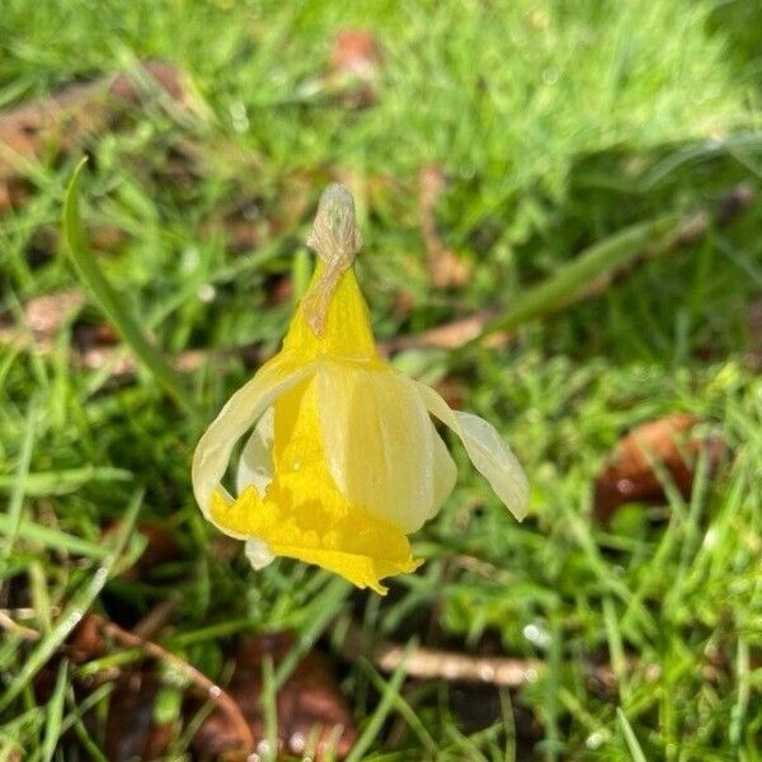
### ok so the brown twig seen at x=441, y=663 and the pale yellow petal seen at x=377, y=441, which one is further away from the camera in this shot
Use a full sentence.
In terms of distance to the camera, between the brown twig seen at x=441, y=663 and the pale yellow petal seen at x=377, y=441 the larger belongs to the brown twig.

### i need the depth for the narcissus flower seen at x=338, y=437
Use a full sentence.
From where the picture was taken, the narcissus flower seen at x=338, y=437 is about 0.294 m away.

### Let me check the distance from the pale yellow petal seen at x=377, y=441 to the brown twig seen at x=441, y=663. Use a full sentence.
The segment joining the pale yellow petal seen at x=377, y=441 and the brown twig seen at x=441, y=663 has a length of 0.103 m.

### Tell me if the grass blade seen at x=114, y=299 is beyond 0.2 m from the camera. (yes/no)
Yes

